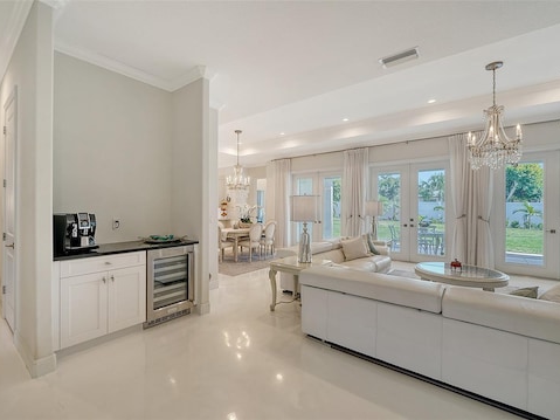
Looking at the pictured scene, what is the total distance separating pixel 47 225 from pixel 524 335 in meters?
3.43

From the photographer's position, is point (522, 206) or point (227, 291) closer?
point (227, 291)

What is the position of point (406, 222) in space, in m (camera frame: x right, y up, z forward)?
(2.93, -0.31, 6.70)

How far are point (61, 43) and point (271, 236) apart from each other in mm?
5458

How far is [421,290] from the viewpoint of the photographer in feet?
7.04

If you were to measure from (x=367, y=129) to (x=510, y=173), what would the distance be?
277cm

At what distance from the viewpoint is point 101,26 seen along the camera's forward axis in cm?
245

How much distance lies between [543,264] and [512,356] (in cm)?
481

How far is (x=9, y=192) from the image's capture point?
8.64 ft

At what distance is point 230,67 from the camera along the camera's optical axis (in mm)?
3248

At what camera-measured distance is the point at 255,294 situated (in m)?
4.17

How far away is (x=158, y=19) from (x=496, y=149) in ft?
14.1

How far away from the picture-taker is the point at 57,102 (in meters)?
2.69

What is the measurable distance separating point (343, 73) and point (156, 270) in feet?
10.5

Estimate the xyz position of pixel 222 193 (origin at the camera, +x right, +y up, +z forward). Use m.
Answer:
(-2.19, 0.61, 10.34)

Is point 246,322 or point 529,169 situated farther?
point 529,169

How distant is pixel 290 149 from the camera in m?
7.38

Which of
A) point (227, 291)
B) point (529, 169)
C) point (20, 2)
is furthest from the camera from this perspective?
point (529, 169)

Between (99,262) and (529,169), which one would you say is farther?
(529,169)

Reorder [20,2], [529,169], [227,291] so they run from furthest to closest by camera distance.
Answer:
[529,169]
[227,291]
[20,2]

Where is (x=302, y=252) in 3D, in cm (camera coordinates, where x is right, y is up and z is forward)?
(26, -51, 340)

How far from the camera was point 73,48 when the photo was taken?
9.01 ft

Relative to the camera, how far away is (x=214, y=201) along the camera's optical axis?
438 centimetres
